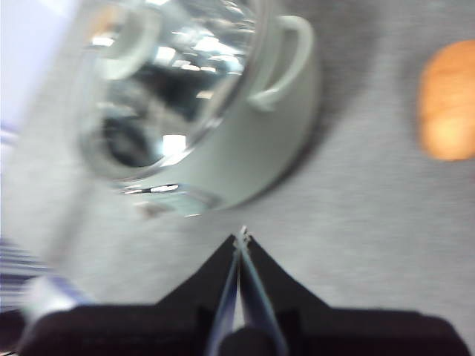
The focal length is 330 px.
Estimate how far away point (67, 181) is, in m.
0.63
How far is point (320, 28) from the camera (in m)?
0.40
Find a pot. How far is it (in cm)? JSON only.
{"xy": [252, 141], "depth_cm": 28.9}
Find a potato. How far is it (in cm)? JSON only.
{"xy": [447, 100], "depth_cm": 24.5}
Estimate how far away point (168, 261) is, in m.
0.43
